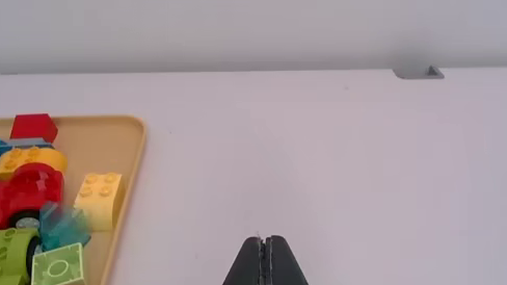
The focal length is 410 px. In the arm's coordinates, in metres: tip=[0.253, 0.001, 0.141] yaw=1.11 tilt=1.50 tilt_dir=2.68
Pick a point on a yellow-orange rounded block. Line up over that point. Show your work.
Yellow-orange rounded block: at (30, 159)
Spot straight below the gripper: below the image
Gap right in the image ~ -0.209 m
Gap up in the image ~ 0.231 m
Image right, in the arm's axes = (cos(yaw), sin(yaw)) = (cos(1.11), sin(1.11)) = (0.445, 0.896)
Image up, in the arm's axes = (-sin(yaw), cos(yaw)) = (-0.896, 0.445)
Move = gap right * image right + gap up * image up = -0.209 * (0.445, 0.896) + 0.231 * (-0.896, 0.445) = (-0.300, -0.084) m
New position = tip + move = (0.253, 0.001) + (-0.300, -0.084) = (-0.047, -0.083) m
Length of the move = sqrt((-0.300)**2 + (-0.084)**2) = 0.312 m
Lined up before moving (within 0.02 m)? 0.312 >= 0.02, so no
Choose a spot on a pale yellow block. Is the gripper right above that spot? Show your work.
Pale yellow block: at (100, 201)
Spot straight below the gripper: below the image
Gap right in the image ~ -0.131 m
Gap up in the image ~ 0.185 m
Image right, in the arm's axes = (cos(yaw), sin(yaw)) = (cos(1.11), sin(1.11)) = (0.445, 0.896)
Image up, in the arm's axes = (-sin(yaw), cos(yaw)) = (-0.896, 0.445)
Move = gap right * image right + gap up * image up = -0.131 * (0.445, 0.896) + 0.185 * (-0.896, 0.445) = (-0.224, -0.035) m
New position = tip + move = (0.253, 0.001) + (-0.224, -0.035) = (0.029, -0.034) m
Length of the move = sqrt((-0.224)**2 + (-0.035)**2) = 0.227 m
Lined up (within 0.02 m)? 0.227 >= 0.02, so no
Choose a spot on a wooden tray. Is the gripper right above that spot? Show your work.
Wooden tray: at (97, 134)
Spot straight below the gripper: below the image
Gap right in the image ~ -0.175 m
Gap up in the image ~ 0.301 m
Image right, in the arm's axes = (cos(yaw), sin(yaw)) = (cos(1.11), sin(1.11)) = (0.445, 0.896)
Image up, in the arm's axes = (-sin(yaw), cos(yaw)) = (-0.896, 0.445)
Move = gap right * image right + gap up * image up = -0.175 * (0.445, 0.896) + 0.301 * (-0.896, 0.445) = (-0.348, -0.023) m
New position = tip + move = (0.253, 0.001) + (-0.348, -0.023) = (-0.095, -0.022) m
Length of the move = sqrt((-0.348)**2 + (-0.023)**2) = 0.349 m
Lined up (within 0.02 m)? 0.349 >= 0.02, so no
